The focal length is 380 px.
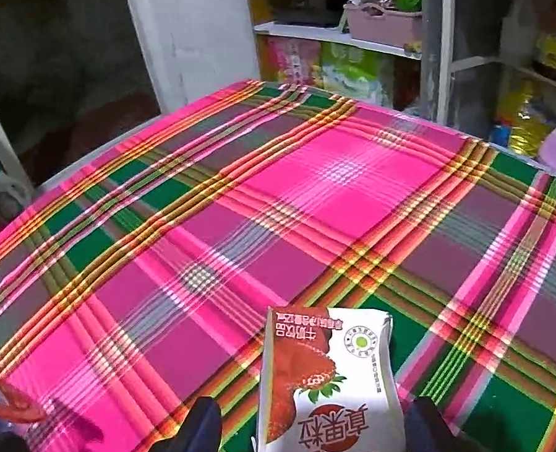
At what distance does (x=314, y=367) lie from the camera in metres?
0.130

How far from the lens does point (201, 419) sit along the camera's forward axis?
0.097m

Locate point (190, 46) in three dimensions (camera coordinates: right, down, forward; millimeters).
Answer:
(-301, -625, 1184)

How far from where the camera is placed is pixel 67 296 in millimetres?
238

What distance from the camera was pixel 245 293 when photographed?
210 mm

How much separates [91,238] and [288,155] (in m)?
0.173

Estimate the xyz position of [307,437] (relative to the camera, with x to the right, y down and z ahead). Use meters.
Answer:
(0.009, 0.068, 0.110)

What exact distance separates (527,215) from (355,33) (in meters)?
0.876

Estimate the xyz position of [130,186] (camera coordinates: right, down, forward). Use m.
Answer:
(-0.134, -0.040, 0.330)

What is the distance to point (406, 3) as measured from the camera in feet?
2.513

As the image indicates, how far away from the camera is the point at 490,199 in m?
0.242

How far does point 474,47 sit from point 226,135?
2.728ft

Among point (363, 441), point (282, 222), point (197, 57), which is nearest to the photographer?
point (363, 441)

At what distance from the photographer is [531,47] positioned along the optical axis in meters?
0.792

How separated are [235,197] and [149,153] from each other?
0.478ft

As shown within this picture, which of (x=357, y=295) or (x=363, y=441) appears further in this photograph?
(x=357, y=295)

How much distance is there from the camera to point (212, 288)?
0.711ft

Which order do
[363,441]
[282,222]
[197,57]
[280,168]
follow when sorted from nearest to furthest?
[363,441], [282,222], [280,168], [197,57]

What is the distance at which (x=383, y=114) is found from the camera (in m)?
0.352

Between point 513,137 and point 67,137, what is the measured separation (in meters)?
2.383

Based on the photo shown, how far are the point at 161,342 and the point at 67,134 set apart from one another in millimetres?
2501

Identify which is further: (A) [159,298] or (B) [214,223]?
(B) [214,223]

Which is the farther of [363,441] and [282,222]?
[282,222]
